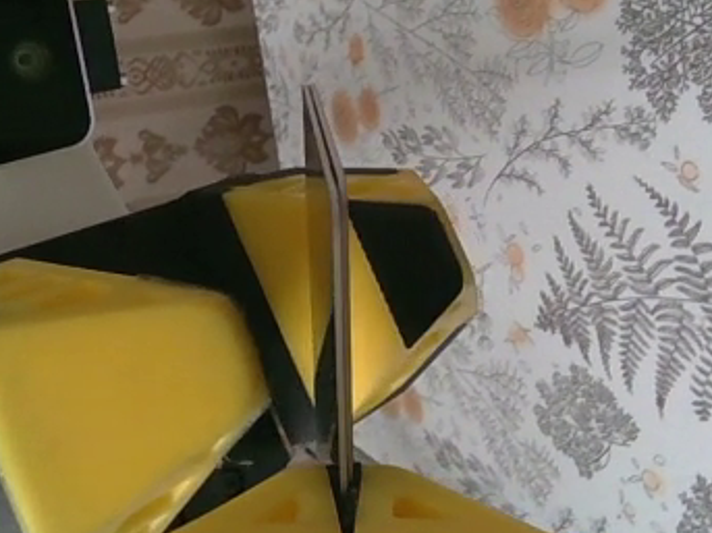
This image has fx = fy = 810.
* **estimated depth of the spot at (420, 382):** 55.2 cm
* **lens-to-spot at (497, 198) distance:** 41.9 cm
* **camera depth of the spot at (374, 328):** 14.7 cm
* **camera depth of the spot at (634, 417):** 36.7 cm
* **the spot at (25, 202) camera depth:** 17.5 cm
* **the spot at (349, 65) depth:** 53.4 cm
* **sensor-to-spot at (584, 50) distance:** 33.6 cm
